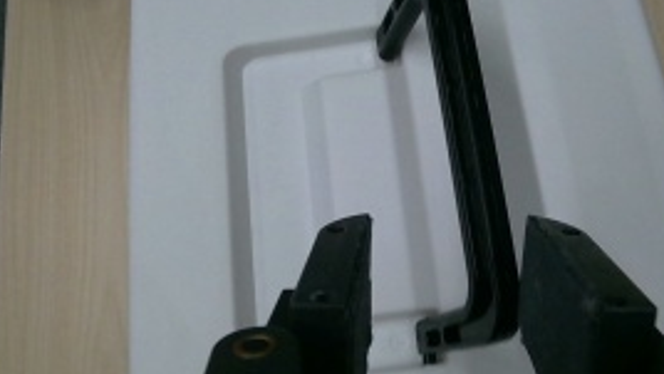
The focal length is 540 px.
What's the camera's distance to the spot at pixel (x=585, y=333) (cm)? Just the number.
6.8
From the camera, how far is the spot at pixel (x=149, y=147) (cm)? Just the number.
20.3
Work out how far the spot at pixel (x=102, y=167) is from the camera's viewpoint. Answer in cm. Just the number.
35.0
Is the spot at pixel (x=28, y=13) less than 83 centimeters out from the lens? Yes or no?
Yes.
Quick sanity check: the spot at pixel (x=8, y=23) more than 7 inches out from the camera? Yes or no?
Yes.
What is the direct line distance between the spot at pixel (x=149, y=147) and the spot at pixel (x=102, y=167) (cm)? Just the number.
16.5
